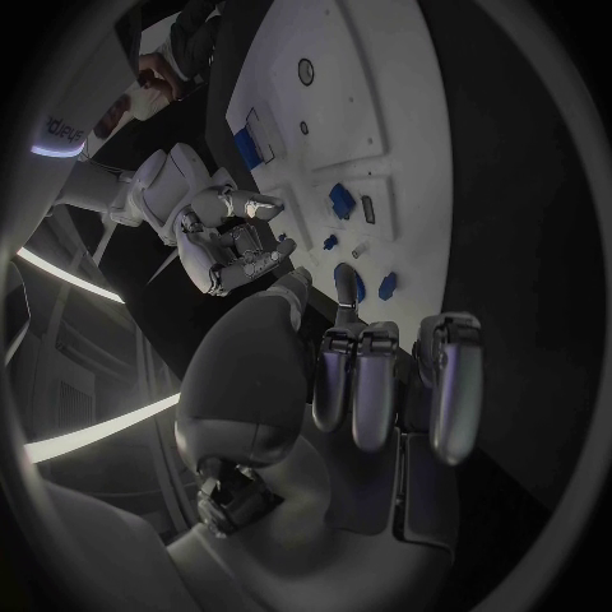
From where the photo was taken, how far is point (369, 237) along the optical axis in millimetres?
186

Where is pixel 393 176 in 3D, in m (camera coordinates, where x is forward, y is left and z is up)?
(0.119, -0.072, 0.087)

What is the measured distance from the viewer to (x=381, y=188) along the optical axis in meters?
0.126

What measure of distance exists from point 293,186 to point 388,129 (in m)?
0.176

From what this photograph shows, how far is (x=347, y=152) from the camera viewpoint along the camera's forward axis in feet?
0.429

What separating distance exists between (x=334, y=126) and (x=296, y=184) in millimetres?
124

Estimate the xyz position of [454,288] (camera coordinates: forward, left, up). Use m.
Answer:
(0.131, -0.142, 0.014)

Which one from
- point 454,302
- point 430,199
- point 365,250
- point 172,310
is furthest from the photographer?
point 172,310

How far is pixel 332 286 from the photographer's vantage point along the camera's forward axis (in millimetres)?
339

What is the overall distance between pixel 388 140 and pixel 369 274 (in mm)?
142

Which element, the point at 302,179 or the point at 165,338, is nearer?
the point at 302,179

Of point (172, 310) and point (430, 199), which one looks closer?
point (430, 199)

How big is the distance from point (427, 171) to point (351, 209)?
0.275 feet

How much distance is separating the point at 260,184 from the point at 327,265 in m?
0.205

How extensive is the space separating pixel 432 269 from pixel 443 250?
2.2 cm

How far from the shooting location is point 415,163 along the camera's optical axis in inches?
3.84

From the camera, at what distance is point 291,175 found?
0.233 meters

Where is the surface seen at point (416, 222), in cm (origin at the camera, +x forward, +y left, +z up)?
(12.6, -9.4, 5.9)

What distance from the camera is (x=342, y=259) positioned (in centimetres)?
25.8

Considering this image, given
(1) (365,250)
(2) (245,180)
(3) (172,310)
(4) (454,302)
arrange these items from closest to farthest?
(4) (454,302) → (1) (365,250) → (2) (245,180) → (3) (172,310)

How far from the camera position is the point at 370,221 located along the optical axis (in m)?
0.160

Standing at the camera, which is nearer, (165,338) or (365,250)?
(365,250)

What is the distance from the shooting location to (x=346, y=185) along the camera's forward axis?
0.157 metres
